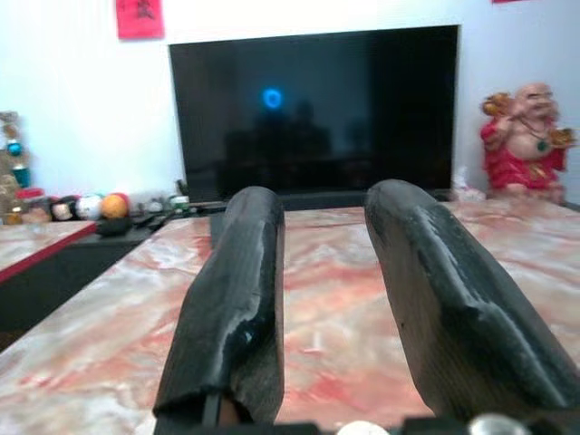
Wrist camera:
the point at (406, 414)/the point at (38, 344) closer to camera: the point at (406, 414)
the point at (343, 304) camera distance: 0.43 m
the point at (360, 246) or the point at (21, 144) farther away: the point at (21, 144)
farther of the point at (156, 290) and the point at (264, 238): the point at (156, 290)
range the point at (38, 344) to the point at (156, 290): 0.15 m
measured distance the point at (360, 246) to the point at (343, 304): 0.20 m
